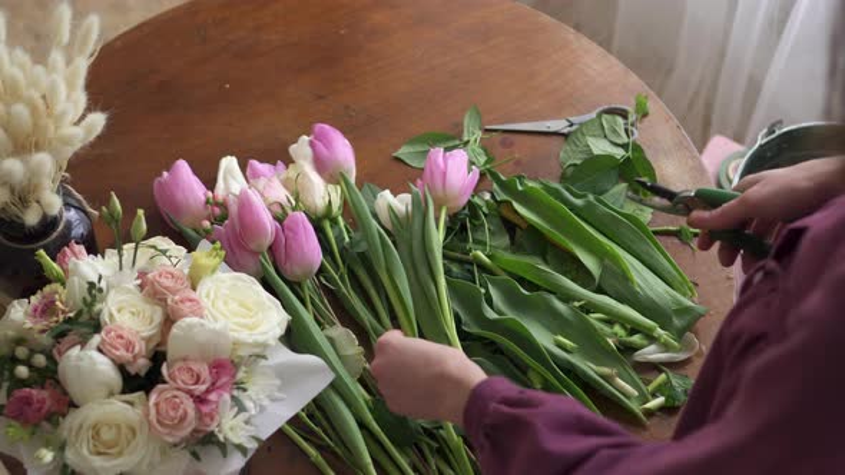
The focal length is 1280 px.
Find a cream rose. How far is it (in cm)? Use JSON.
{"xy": [244, 311], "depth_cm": 103.9}
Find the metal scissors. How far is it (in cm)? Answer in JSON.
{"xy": [565, 122], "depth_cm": 142.4}
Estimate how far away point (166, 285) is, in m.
1.025
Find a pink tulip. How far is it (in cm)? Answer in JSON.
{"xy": [297, 248], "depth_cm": 120.7}
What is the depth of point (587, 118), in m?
1.429
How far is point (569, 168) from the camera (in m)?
1.377
